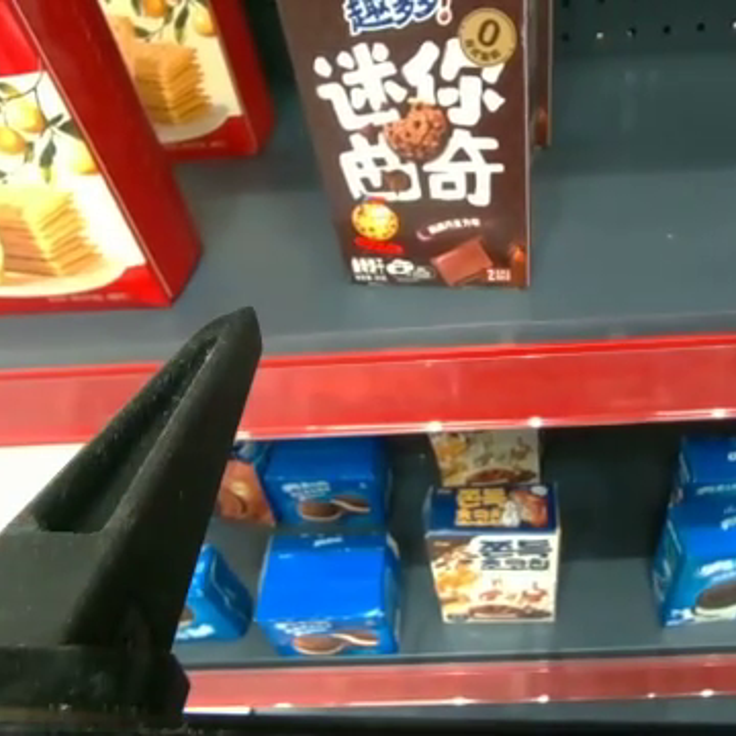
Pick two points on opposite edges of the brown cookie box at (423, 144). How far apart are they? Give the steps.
True size ≈ 8.6 cm
Endpoints: (313, 144), (532, 144)
Size in pixels = 532 - 313 = 219 px
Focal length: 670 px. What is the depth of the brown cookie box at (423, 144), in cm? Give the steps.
Distance = focal length × true size / size in pixels = 670 × 8.6 / 219 = 26.3 cm
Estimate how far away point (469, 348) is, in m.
0.29
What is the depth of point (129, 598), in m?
0.08
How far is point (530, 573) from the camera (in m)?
0.53
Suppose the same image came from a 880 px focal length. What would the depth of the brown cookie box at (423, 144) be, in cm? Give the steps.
Distance = focal length × true size / size in pixels = 880 × 8.6 / 219 = 34.6 cm
